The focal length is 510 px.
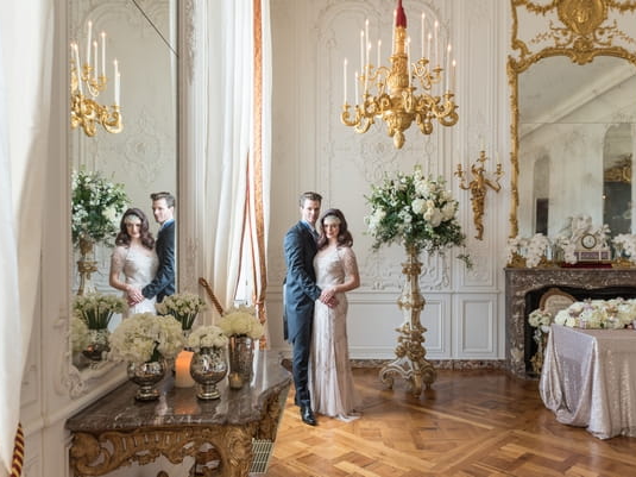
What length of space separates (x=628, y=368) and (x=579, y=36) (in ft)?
14.4

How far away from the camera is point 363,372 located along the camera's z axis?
20.2 feet

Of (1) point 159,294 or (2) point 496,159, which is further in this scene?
(2) point 496,159

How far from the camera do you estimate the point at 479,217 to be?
638 cm

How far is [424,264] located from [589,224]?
201 centimetres

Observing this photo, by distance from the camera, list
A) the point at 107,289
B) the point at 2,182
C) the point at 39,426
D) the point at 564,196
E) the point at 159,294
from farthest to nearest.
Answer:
the point at 564,196 > the point at 159,294 > the point at 107,289 > the point at 39,426 > the point at 2,182

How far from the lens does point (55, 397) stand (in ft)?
5.42

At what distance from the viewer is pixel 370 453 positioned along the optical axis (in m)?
3.77

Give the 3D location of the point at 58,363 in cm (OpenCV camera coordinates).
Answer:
(-84, 40, 167)

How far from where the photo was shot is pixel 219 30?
12.1 ft

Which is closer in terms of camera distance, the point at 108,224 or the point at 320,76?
the point at 108,224

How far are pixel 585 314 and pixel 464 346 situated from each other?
84.4 inches

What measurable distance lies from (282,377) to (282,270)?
415 centimetres

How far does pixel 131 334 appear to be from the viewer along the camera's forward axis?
191cm

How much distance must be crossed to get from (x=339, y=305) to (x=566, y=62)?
4463 millimetres

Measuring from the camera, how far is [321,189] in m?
6.52

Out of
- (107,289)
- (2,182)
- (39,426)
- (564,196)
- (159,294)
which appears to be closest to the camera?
(2,182)

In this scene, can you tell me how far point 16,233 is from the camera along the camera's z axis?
119 centimetres

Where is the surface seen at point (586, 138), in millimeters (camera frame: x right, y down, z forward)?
(3348, -1245, 6395)

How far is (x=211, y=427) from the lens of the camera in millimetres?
1823

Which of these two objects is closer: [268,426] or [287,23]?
[268,426]

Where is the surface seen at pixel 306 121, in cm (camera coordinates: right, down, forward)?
(-15, -148, 654)

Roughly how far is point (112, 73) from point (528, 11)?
5977 mm
